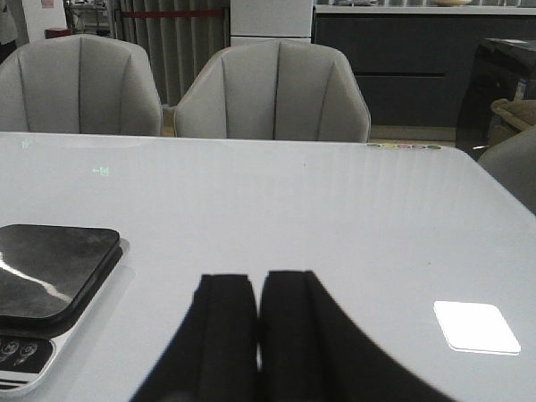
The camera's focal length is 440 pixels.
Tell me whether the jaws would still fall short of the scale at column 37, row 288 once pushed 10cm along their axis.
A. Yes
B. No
A.

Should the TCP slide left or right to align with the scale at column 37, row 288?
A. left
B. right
A.

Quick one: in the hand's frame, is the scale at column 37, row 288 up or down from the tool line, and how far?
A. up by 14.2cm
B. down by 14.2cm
B.

